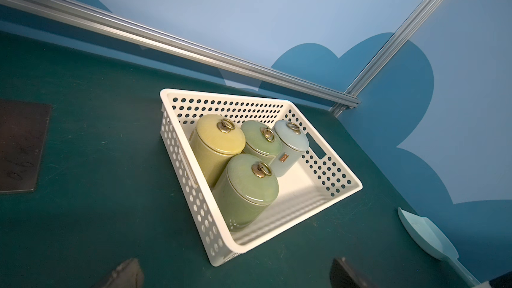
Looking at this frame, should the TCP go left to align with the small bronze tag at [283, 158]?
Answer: no
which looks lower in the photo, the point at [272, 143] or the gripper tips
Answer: the gripper tips
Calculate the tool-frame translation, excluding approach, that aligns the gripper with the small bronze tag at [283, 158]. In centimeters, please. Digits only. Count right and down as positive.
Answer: [9.0, 10.0]
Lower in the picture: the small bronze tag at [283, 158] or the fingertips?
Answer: the fingertips
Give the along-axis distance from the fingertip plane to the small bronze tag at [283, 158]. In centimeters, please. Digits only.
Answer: 26.5
